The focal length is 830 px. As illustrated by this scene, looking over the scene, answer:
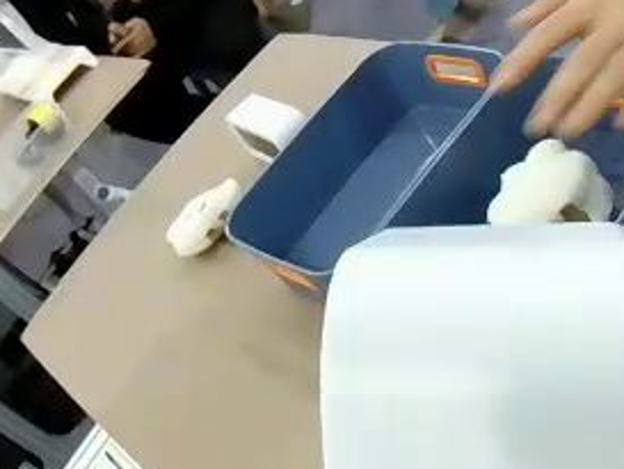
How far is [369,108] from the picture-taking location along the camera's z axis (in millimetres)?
893

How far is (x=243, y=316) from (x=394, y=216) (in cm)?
25.5

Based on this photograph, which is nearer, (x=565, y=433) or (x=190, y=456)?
(x=565, y=433)

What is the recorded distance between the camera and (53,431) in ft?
7.455

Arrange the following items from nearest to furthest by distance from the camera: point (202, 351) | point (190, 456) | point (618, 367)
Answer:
point (618, 367) < point (190, 456) < point (202, 351)

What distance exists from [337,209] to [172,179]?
365 mm

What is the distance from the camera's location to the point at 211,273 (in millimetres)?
955

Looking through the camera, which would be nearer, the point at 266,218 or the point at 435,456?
the point at 435,456

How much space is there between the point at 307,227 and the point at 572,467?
31.35 inches

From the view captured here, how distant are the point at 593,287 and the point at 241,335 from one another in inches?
30.73

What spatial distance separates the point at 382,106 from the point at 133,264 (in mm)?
396

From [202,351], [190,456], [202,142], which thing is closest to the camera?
[190,456]

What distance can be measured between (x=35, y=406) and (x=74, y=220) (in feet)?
2.937

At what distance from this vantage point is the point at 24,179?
1940 millimetres

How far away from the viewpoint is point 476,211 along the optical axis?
28.90 inches

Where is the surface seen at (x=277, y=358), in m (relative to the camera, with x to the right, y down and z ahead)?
(-0.035, 0.118, 0.800)

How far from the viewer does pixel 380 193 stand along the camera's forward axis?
86.2 centimetres

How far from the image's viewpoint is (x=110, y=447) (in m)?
1.127

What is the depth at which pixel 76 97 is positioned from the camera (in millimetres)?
2100

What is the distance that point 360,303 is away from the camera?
9.5cm

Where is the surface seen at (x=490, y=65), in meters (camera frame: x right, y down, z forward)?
(0.168, -0.167, 0.782)

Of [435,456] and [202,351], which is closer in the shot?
[435,456]

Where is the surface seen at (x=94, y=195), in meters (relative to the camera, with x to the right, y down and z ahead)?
(-0.562, -0.107, 2.096)
